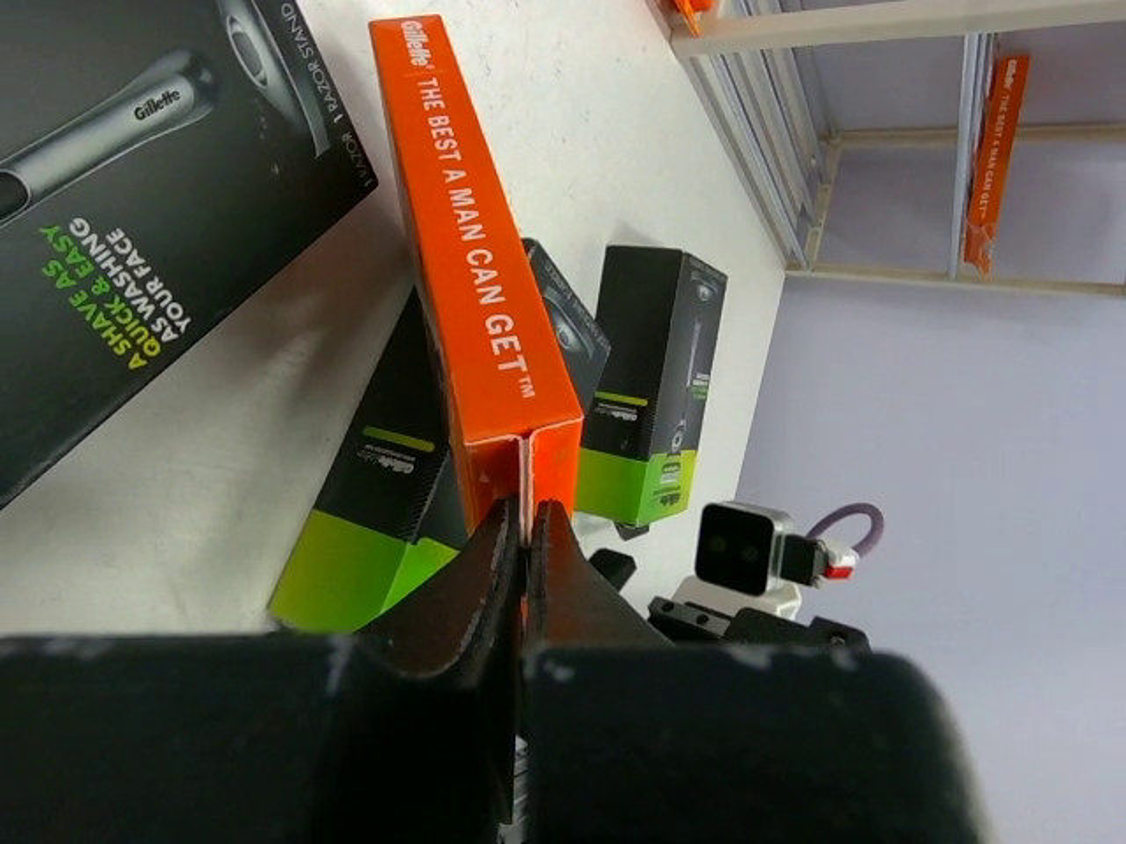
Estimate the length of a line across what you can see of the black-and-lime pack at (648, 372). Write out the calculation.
Physical size ≈ 17.8 cm
Opposite edges: (625, 522), (668, 250)
Size in pixels = √((668 - 625)² + (522 - 250)²) = 275 px
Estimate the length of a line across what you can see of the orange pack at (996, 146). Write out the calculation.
Physical size ≈ 19.8 cm
Opposite edges: (974, 264), (1014, 57)
Size in pixels = √((1014 - 974)² + (264 - 57)²) = 211 px
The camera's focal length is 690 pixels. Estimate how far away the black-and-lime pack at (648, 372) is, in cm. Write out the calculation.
Depth = focal length × physical size / size in pixels = 690 × 17.8 / 275 = 44.7 cm
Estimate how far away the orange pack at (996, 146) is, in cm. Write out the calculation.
Depth = focal length × physical size / size in pixels = 690 × 19.8 / 211 = 64.7 cm
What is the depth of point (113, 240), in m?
0.15
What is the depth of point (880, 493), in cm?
82.8
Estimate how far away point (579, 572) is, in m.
0.10
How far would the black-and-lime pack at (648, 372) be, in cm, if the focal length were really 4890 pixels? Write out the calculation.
Depth = focal length × physical size / size in pixels = 4890 × 17.8 / 275 = 316.5 cm
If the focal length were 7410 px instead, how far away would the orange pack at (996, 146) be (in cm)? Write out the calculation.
Depth = focal length × physical size / size in pixels = 7410 × 19.8 / 211 = 695.3 cm
